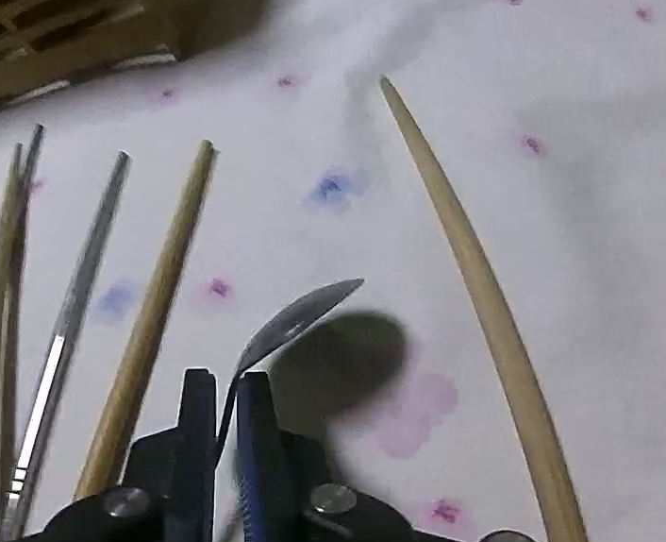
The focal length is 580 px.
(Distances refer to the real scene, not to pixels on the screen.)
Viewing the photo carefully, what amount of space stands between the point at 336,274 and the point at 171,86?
0.124 m

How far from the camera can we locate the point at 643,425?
0.110 m

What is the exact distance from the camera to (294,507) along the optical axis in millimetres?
83

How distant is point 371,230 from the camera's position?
0.157 metres

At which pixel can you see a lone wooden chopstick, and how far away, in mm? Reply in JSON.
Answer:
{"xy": [478, 305], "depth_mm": 137}

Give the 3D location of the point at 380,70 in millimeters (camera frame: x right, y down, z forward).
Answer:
(18, -67, 190)

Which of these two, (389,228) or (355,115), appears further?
(355,115)

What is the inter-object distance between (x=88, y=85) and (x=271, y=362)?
17.9 cm

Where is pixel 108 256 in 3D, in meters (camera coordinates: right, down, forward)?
(-0.073, -0.004, 0.181)

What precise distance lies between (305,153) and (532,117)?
0.234 feet

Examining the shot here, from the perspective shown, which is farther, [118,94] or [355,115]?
[118,94]

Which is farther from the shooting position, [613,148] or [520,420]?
[613,148]

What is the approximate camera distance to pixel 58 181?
213 millimetres

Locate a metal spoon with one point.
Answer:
(300,311)

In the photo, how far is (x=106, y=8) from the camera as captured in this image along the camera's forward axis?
21.2 centimetres

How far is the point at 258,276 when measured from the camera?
0.160m

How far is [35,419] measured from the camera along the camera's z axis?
0.503 feet

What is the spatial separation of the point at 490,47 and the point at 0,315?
0.631ft

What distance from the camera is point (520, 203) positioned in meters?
0.147
